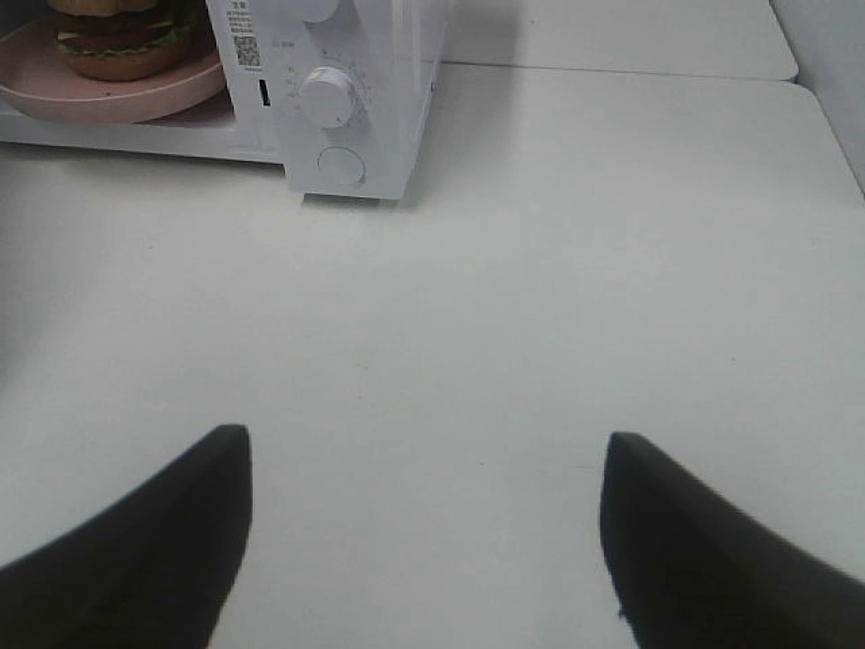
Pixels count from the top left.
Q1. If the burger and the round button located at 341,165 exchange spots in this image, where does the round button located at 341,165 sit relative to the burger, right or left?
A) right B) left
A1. B

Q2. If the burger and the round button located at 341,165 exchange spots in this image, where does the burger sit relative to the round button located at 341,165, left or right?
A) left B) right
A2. B

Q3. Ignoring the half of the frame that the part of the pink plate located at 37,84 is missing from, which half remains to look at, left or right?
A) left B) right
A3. A

